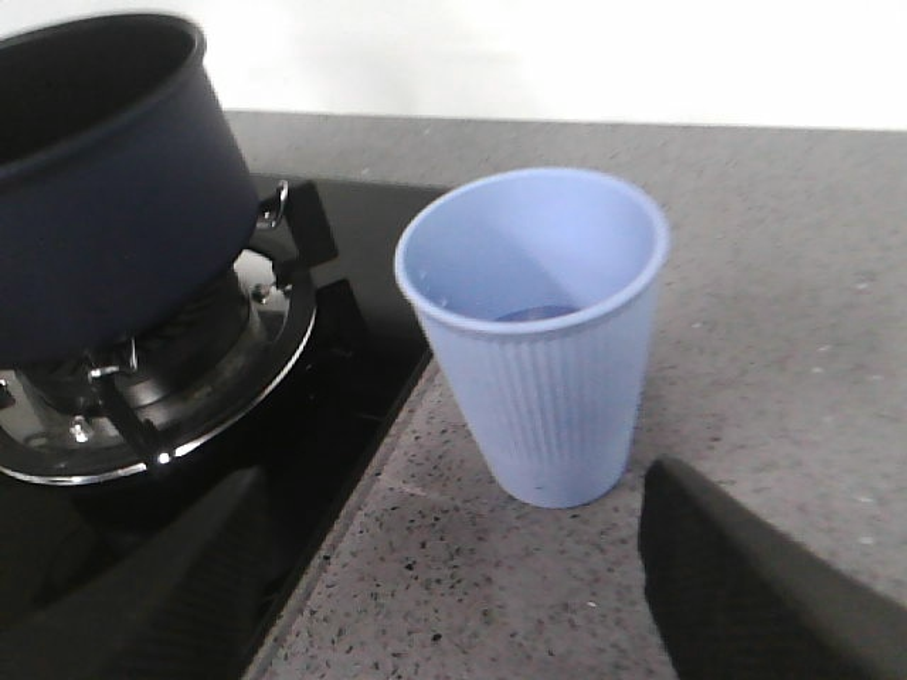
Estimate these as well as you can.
(1) Compute the left/right, up/down and forward/back components of the move to the light blue ribbed cup at pixel (527, 269), in the hand frame. (in cm) Roughly is fine.
Solution: Right by 3 cm, then up by 0 cm, then forward by 15 cm
